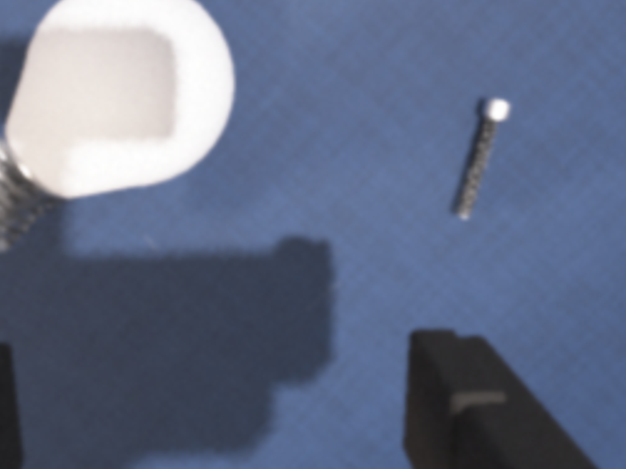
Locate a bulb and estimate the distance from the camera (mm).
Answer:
[98,107], 134 mm

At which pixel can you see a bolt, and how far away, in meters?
[480,155], 0.203 meters

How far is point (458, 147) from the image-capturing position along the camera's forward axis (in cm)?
20.6

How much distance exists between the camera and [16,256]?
19.5 centimetres

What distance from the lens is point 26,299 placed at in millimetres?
200

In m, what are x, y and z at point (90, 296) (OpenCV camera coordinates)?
(-0.074, 0.021, 0.203)

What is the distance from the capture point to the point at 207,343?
0.215m

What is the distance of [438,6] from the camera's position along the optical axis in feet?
0.628

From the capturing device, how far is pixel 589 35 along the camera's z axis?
0.201 metres

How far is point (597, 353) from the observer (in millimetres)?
237

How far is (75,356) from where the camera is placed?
0.209 metres
